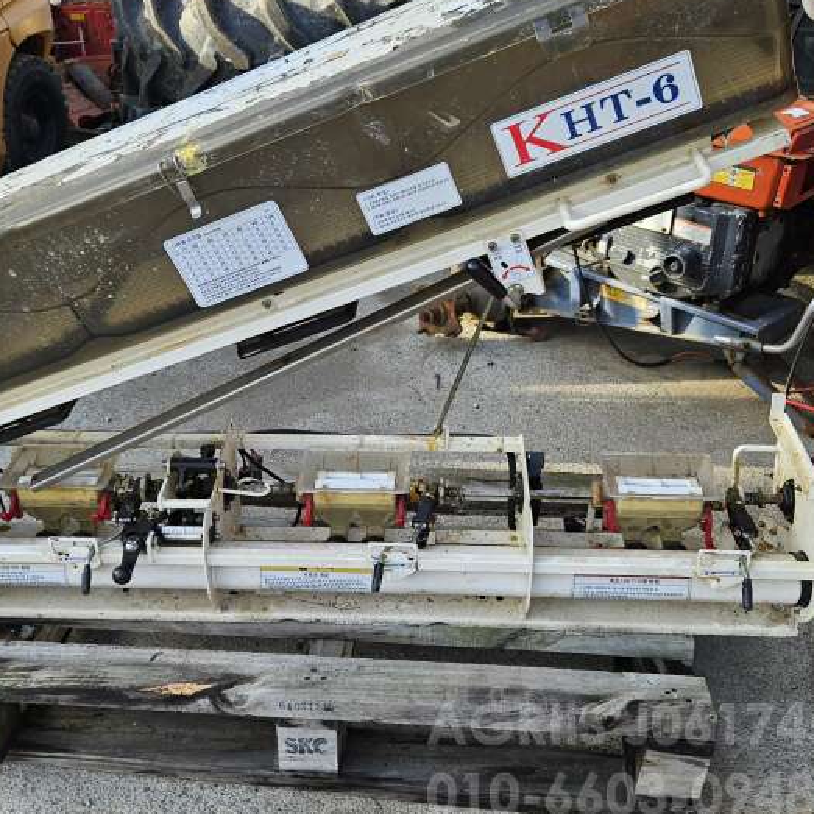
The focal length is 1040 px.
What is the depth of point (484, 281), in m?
1.682
